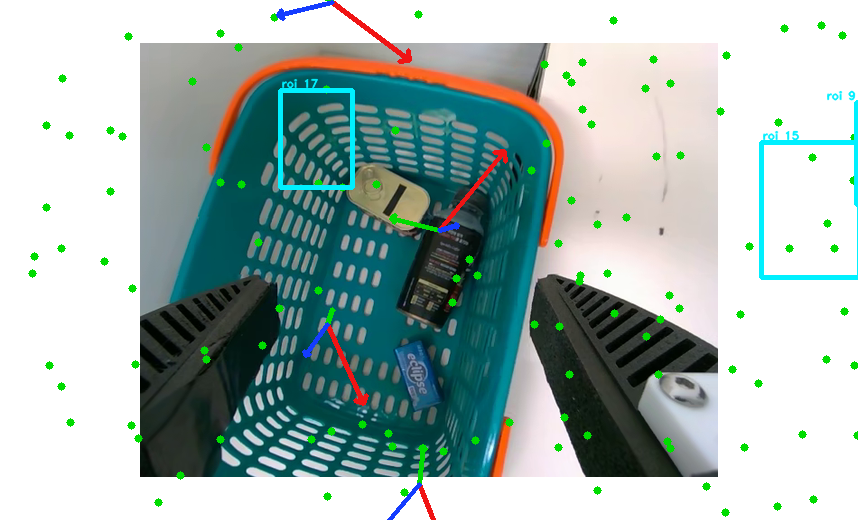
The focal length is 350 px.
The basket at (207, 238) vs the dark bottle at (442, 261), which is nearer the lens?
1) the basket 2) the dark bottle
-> 1) the basket
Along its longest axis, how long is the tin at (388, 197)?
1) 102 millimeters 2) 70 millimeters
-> 1) 102 millimeters
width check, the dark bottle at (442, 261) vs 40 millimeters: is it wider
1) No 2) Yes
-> 2) Yes
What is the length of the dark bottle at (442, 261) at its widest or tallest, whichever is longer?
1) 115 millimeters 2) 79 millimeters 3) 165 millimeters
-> 3) 165 millimeters
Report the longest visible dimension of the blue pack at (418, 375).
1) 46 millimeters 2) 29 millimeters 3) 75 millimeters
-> 3) 75 millimeters
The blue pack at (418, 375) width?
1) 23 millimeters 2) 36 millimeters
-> 2) 36 millimeters
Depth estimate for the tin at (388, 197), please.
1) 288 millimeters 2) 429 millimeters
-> 2) 429 millimeters
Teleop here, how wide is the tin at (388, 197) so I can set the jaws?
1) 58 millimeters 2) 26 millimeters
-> 1) 58 millimeters
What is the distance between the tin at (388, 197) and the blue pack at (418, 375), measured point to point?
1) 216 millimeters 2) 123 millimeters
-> 1) 216 millimeters
